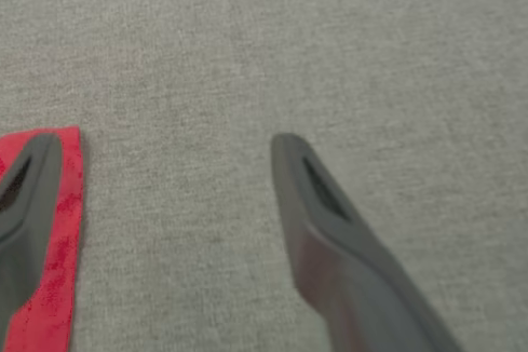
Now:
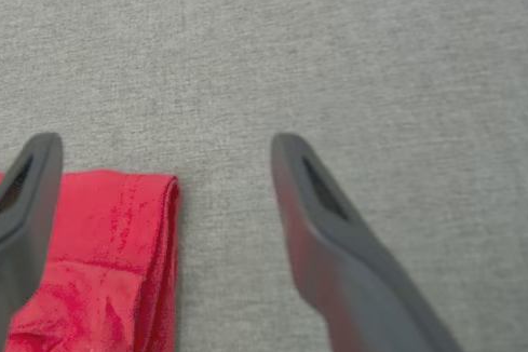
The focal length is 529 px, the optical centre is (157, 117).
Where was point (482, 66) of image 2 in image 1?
[456, 270]
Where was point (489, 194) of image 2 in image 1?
out of view
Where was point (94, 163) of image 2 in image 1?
out of view
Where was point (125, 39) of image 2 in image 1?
out of view
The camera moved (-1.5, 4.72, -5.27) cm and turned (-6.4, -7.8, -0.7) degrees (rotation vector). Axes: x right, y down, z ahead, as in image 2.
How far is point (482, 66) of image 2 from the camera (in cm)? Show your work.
Same point in image 1: (456, 270)
Lens distortion: small
With the camera's turn undone = (456, 270) rotated by (6.4, 7.8, 0.7) degrees = (548, 223)
Parallax in y = 223 - 66 = 157 px
Pixels from centre = 223 - 117 = 106 px
Depth = (focal length * move down - pixels from centre * move ahead) / parallax = (529 * 4.72 - 106 * (-5.27)) / 157 = (2496.88 - (-558.62)) / 157 = 3055.5 / 157 = 19.5 cm
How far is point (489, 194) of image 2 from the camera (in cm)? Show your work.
Same point in image 1: out of view, so can't triangulate
Depth by eye: about 17.1 cm
